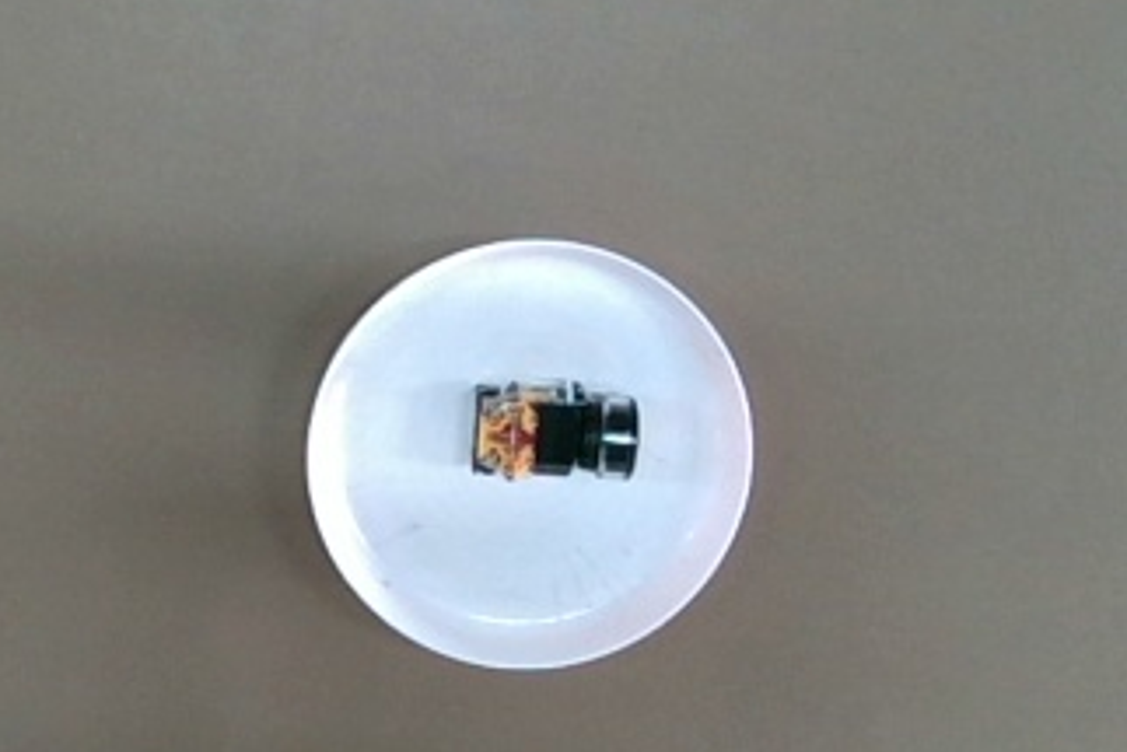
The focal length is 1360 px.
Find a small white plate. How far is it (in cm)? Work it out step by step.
Location: (491, 571)
Edges: (309, 454), (750, 454)
Span in pixels = 750 − 309 = 441 px
Physical span ≈ 18.5 cm
Depth = focal length × physical span ÷ span in pixels = 1360 × 18.5 ÷ 441 = 57.1 cm
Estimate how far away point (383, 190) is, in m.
0.56
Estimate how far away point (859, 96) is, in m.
0.55
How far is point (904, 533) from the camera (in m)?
0.59
